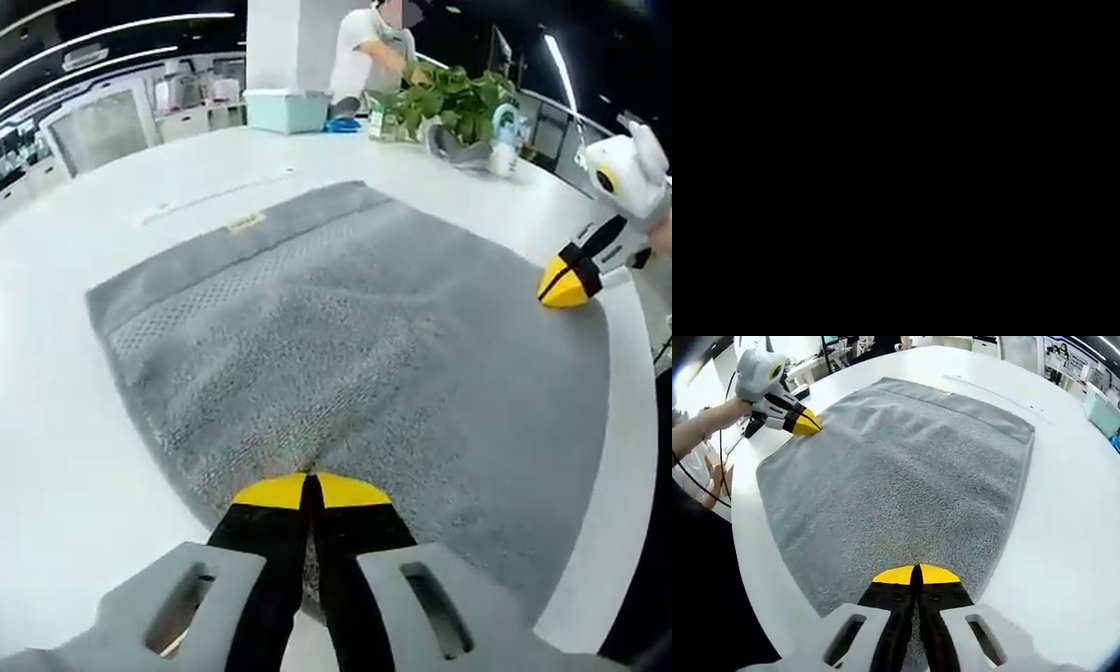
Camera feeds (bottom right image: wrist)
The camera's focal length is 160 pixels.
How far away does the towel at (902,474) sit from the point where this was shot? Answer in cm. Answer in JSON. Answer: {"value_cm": 16.4}
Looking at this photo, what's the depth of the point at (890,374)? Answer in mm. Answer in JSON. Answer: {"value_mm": 343}
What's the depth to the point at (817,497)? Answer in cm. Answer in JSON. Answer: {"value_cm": 16.7}
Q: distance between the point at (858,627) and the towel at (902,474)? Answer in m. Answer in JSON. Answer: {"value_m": 0.140}
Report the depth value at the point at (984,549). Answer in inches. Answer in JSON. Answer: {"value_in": 4.6}
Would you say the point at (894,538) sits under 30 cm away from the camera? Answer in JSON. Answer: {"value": true}
